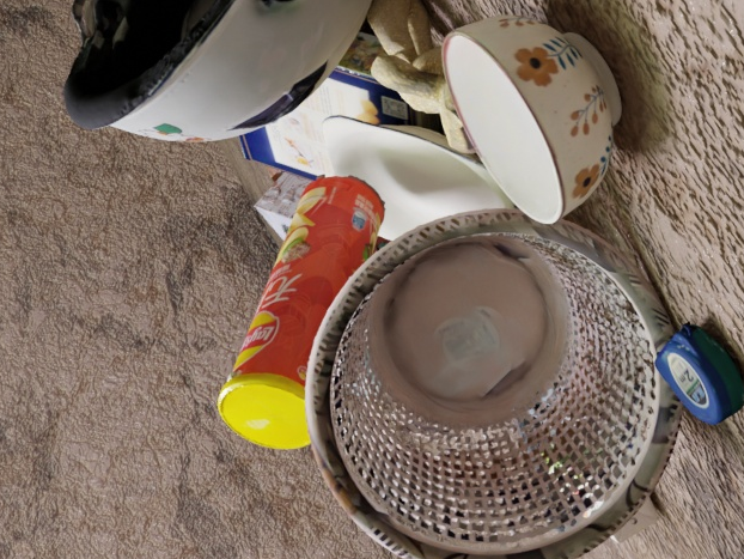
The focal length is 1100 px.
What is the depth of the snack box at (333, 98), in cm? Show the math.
Opposite edges: (240, 151), (379, 50)
Physical size ≈ 14.2 cm
Apparent size = sqrt((379 - 240)^2 + (151 - 50)^2) = 172 px
Depth = focal length * physical size / apparent size = 1100 * 14.2 / 172 = 90.8 cm
